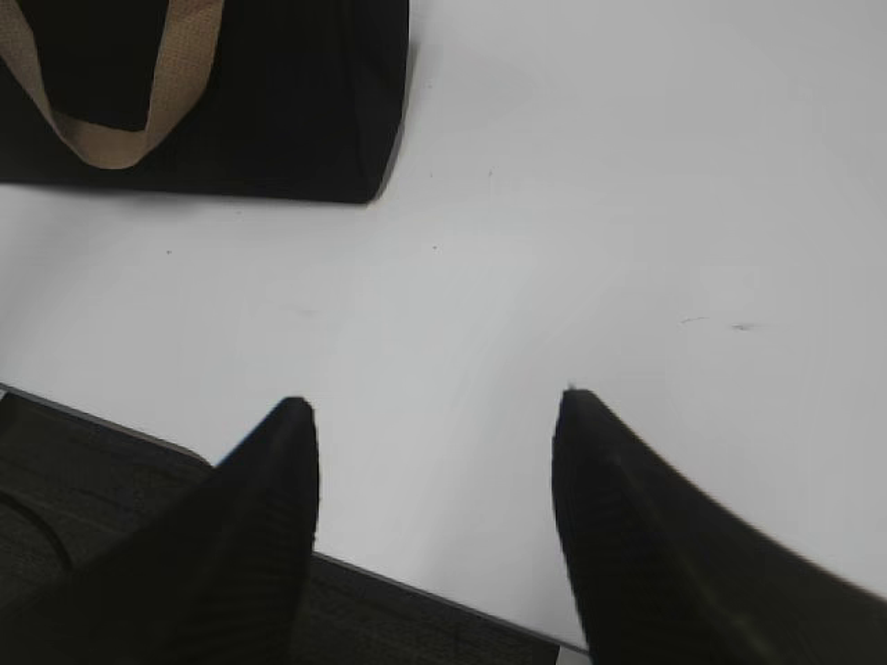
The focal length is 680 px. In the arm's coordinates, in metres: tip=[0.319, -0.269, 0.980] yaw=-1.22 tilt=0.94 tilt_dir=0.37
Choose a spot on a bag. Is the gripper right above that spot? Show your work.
Bag: pixel (257, 97)
Spot straight below the gripper: (440, 589)
Offset right in the image: about -0.087 m
Offset up in the image: about 0.214 m
Image right, in the arm's axes = (cos(yaw), sin(yaw)) = (cos(-1.22), sin(-1.22)) = (0.344, -0.939)
Image up, in the arm's axes = (-sin(yaw), cos(yaw)) = (0.939, 0.344)
Move = offset right * image right + offset up * image up = -0.087 * (0.344, -0.939) + 0.214 * (0.939, 0.344) = (0.171, 0.155) m
Target = tip + move = (0.319, -0.269) + (0.171, 0.155) = (0.490, -0.114) m
Distance to move = sqrt(0.171^2 + 0.155^2) = 0.231 m
Lined up (within 0.02 m)? 0.231 >= 0.02, so no
